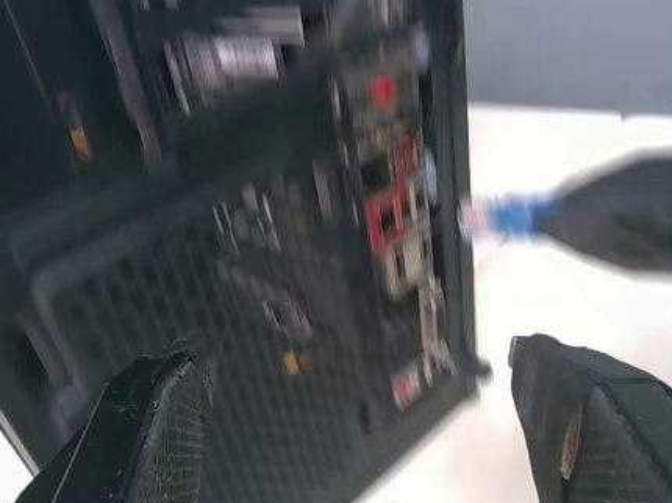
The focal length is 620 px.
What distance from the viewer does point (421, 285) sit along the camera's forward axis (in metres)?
0.26

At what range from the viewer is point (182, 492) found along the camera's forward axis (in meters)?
0.08

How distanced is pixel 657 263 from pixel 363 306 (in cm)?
10.8

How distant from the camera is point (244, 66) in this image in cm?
17.0

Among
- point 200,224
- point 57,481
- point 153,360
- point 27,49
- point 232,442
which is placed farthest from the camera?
point 232,442

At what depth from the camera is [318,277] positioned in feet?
0.70

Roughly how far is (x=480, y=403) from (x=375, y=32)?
19.9 cm

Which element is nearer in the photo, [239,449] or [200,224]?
[200,224]

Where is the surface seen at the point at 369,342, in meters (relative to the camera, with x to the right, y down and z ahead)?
(0.013, 0.037, 0.245)

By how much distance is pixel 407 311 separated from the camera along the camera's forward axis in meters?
0.26

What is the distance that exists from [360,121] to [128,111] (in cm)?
8.1

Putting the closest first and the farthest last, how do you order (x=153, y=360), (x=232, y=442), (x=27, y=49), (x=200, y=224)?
(x=153, y=360), (x=27, y=49), (x=200, y=224), (x=232, y=442)

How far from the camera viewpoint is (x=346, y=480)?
0.26 m

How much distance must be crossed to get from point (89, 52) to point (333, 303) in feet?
0.39

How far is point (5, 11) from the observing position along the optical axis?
127 millimetres

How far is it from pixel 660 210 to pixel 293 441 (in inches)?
5.78

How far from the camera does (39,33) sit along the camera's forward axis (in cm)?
13.2

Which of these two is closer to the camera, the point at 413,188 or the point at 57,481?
the point at 57,481

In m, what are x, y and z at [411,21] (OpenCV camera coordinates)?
(0.025, -0.076, 0.210)

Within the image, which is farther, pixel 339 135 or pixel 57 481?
pixel 339 135

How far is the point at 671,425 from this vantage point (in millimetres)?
68

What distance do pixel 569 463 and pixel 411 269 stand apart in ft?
0.56

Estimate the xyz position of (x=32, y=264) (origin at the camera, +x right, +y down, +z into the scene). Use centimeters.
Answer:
(-7.1, 0.3, 14.1)
